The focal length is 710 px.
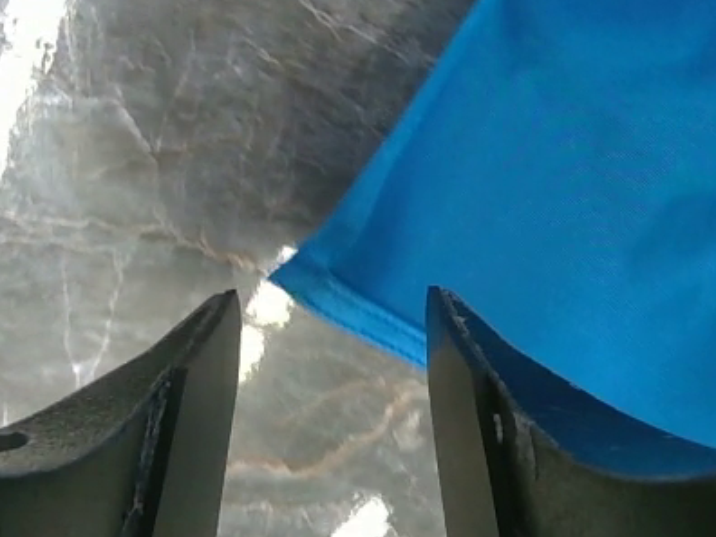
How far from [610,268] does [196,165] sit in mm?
101

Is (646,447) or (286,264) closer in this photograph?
(646,447)

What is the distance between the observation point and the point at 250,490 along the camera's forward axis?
0.19 m

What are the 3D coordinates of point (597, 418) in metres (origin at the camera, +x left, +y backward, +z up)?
(-0.028, -0.084, -0.017)

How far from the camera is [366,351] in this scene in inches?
6.97

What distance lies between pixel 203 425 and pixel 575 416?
5.4 cm

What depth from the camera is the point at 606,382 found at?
187mm

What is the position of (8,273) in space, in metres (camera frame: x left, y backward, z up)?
(0.074, -0.148, -0.001)

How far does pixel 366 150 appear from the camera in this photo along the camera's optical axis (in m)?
0.15

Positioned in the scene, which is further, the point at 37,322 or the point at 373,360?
the point at 373,360

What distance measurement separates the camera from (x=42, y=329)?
0.511ft

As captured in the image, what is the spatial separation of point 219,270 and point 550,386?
8.5 cm

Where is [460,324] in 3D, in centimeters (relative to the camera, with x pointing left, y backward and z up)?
(-1.7, -12.1, -0.9)

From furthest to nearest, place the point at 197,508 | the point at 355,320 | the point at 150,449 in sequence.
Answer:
the point at 355,320, the point at 197,508, the point at 150,449

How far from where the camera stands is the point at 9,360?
0.16 meters

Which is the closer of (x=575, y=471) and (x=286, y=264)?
(x=575, y=471)

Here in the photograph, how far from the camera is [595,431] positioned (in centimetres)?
7.9

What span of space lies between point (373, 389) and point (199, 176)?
0.07 meters

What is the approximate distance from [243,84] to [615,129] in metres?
0.08

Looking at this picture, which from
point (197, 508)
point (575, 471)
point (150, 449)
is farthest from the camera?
point (197, 508)

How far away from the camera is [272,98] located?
0.14 meters

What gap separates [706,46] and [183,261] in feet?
0.41

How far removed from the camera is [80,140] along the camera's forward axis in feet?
0.45
